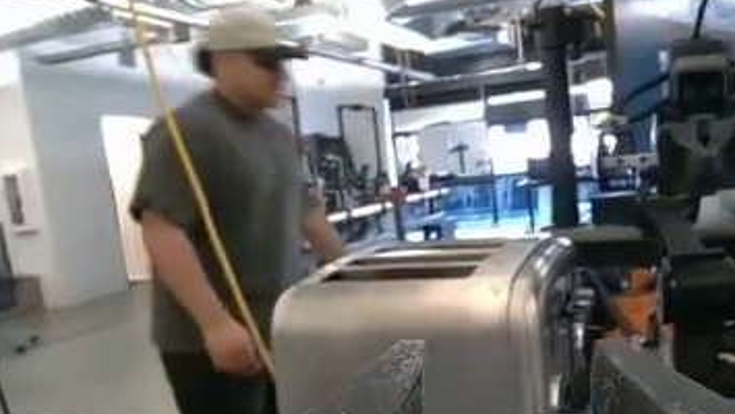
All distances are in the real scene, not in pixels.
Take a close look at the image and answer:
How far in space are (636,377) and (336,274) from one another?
1.879 feet

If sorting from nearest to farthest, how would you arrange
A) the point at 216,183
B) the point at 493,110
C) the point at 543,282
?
the point at 543,282 → the point at 216,183 → the point at 493,110

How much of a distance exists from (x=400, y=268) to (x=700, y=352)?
0.382 meters

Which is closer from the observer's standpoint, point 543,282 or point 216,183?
point 543,282

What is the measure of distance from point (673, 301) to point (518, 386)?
0.283 meters

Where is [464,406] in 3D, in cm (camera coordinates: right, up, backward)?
(8.1, -16.6, -54.1)

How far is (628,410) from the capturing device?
8.4cm

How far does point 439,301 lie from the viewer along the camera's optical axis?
55.4 cm

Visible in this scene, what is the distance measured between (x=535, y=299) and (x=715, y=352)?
329 mm

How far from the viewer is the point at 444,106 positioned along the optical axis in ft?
18.006

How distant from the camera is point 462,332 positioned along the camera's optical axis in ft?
1.761

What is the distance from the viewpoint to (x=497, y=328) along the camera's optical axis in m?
0.527

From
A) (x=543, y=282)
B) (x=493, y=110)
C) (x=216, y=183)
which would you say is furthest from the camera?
(x=493, y=110)

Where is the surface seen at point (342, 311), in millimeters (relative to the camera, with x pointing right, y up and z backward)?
(-20, -91, -587)

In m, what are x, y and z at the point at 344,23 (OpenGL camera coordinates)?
(-0.164, 1.517, -5.789)

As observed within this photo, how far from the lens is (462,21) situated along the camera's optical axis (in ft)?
18.440

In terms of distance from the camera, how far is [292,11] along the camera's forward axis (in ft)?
18.884

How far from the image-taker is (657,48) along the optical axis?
1.099 meters

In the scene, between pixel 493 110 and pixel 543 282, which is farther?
pixel 493 110

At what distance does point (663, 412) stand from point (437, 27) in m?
5.839

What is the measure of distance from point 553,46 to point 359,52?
4.669m

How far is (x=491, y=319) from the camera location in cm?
53.1
